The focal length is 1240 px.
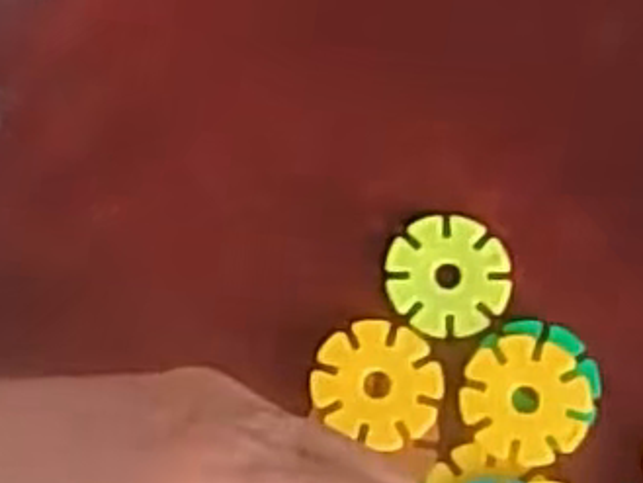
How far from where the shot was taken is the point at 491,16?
0.340 meters

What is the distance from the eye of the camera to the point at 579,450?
0.309 meters

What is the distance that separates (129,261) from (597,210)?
0.123 meters

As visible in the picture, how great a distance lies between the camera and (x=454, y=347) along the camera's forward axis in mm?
316

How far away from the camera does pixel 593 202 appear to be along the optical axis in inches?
13.02

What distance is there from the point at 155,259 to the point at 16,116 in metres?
0.054

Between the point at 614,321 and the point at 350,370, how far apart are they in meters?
0.069

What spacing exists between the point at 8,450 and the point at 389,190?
0.137m

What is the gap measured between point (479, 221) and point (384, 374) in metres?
0.048

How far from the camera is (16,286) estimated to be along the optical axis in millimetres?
317

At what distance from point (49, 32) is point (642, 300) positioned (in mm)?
171

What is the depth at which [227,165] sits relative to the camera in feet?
1.080

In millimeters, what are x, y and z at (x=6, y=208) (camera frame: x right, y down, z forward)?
(-82, -9, 322)

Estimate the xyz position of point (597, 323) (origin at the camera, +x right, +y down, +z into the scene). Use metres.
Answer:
(0.070, 0.021, 0.320)

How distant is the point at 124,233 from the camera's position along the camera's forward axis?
1.060ft

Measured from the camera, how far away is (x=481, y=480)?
0.305m

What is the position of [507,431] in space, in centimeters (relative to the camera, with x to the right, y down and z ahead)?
(4.6, 4.7, 30.8)

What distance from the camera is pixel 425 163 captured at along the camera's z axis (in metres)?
0.328
